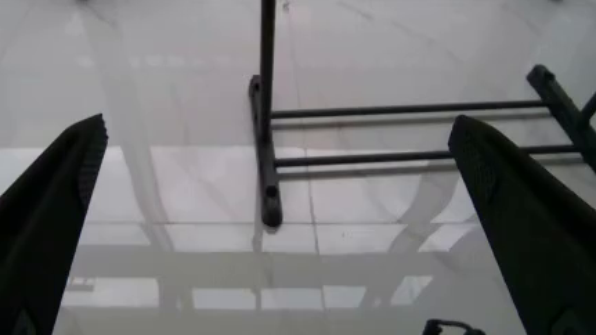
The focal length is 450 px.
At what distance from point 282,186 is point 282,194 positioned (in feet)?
0.067

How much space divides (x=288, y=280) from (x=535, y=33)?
1066mm

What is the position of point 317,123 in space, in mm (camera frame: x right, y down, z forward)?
(40, -103, 1053)

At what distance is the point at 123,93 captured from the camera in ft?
3.423

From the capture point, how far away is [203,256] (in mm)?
810

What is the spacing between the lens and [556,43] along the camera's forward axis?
4.402ft

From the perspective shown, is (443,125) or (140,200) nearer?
(140,200)

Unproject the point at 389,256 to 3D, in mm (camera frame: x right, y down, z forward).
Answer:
(160, 159, 857)

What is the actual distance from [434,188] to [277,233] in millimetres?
345

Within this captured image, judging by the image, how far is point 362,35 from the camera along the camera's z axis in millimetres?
1285

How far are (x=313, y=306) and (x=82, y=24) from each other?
3.271ft

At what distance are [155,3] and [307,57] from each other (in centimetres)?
50.8

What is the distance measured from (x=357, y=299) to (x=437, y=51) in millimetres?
770

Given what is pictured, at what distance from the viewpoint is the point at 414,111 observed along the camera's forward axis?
1.086 meters

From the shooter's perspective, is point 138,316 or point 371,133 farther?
point 371,133

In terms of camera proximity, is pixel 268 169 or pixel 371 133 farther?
pixel 371 133

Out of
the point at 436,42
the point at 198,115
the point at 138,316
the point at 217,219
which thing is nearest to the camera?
the point at 138,316

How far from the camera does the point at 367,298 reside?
802 millimetres

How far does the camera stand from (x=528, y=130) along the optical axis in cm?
110.4

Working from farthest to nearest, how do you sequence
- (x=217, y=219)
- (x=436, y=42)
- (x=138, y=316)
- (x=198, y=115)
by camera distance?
(x=436, y=42), (x=198, y=115), (x=217, y=219), (x=138, y=316)

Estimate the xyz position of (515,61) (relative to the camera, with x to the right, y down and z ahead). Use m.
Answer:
(0.576, -0.288, 1.274)

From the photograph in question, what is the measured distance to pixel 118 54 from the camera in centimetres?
113.0

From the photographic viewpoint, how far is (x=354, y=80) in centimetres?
115.7
